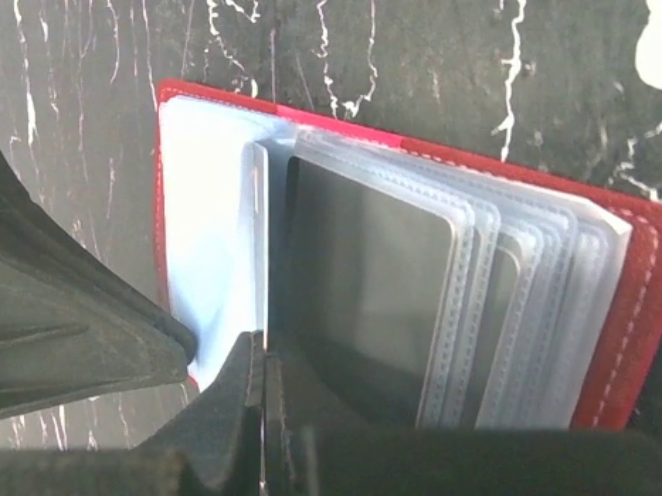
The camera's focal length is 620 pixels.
### Estimate the camera's range to point [617, 136].
approximately 4.1 inches

### How far away from the viewer does point [281, 352] sit?
approximately 4.9 inches

### In this picture, how far from the camera is point [119, 326]?
approximately 7.4 inches

### I'd like to know the distance between point [119, 326] and point [617, 136].
approximately 5.8 inches

### how far away is point [606, 162] from the camera in this shot
approximately 4.2 inches

### Which is closest to the camera between point [183, 252] and point [488, 342]?
point [488, 342]

